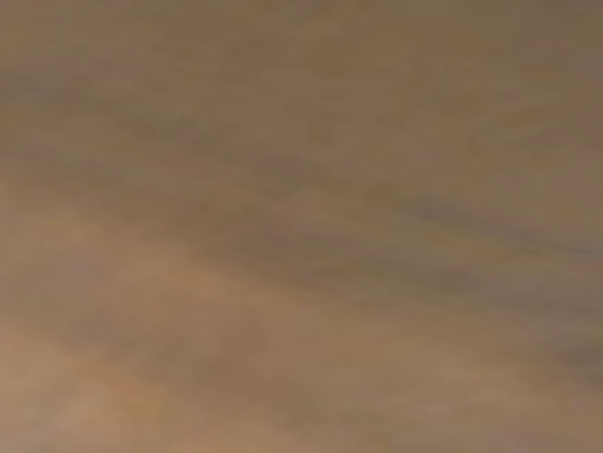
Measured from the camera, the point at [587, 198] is 0.35 meters away.
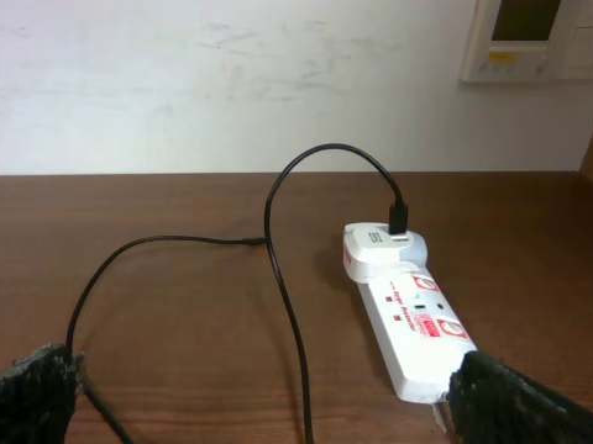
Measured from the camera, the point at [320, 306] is 0.36 meters away.
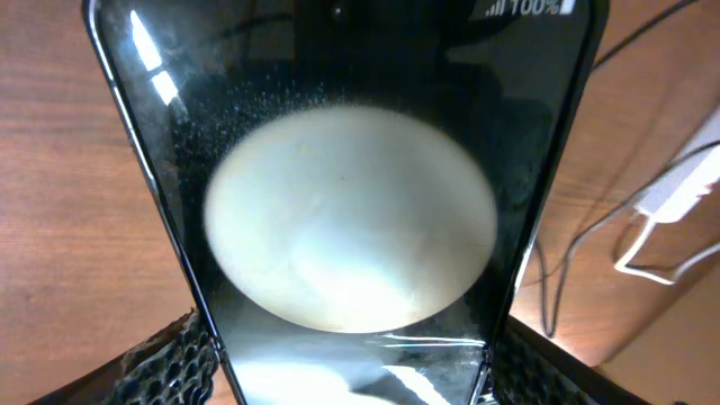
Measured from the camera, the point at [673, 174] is 0.39 meters away.
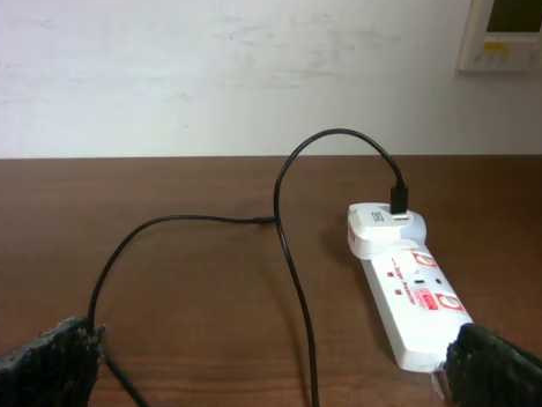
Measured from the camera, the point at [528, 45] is 0.55 meters away.
